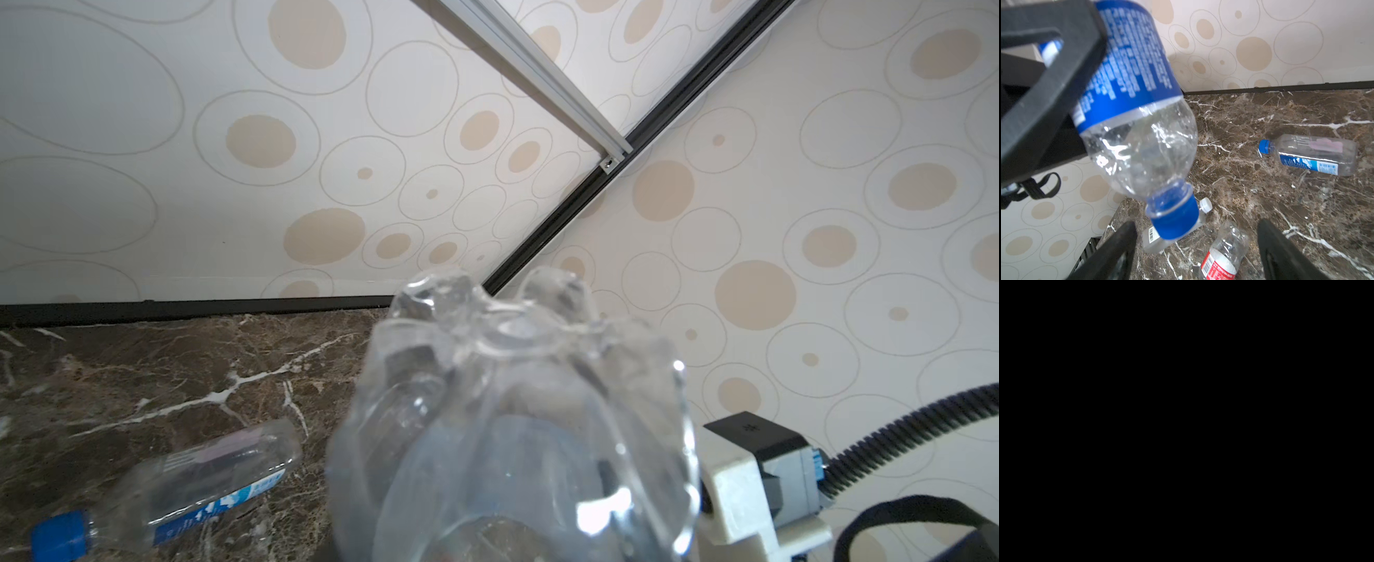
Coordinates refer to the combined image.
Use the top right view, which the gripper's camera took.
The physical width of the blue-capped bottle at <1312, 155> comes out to 0.060 m.
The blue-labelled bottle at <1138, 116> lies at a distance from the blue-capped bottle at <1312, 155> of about 0.322 m.
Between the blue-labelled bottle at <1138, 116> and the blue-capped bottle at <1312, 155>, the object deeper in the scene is the blue-capped bottle.
